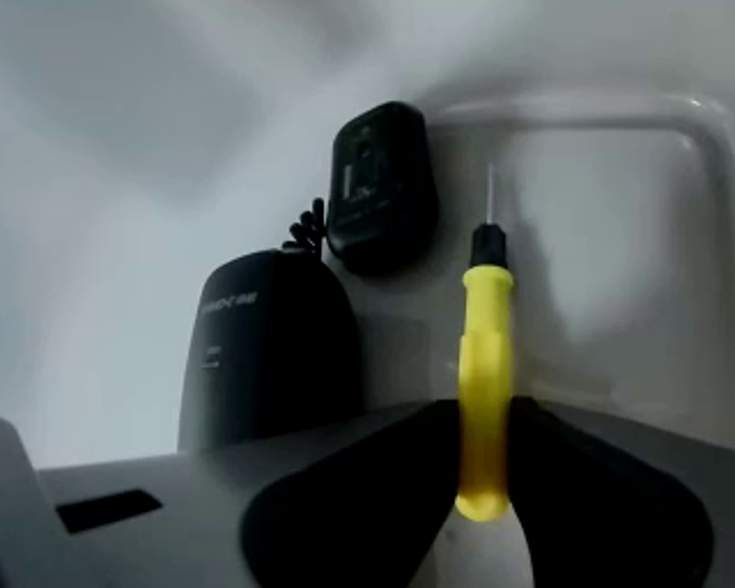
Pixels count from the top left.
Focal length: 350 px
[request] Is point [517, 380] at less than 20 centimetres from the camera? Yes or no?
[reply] yes
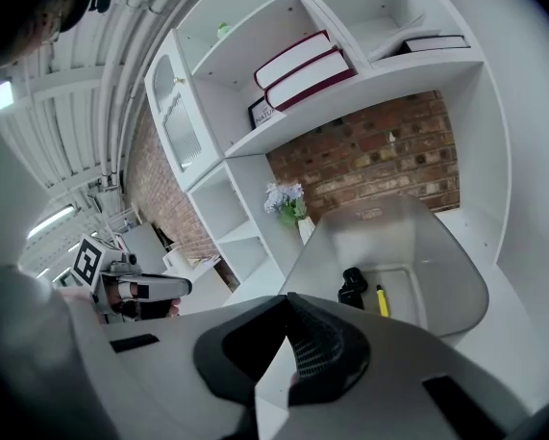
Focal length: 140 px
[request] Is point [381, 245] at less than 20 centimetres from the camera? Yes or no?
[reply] no
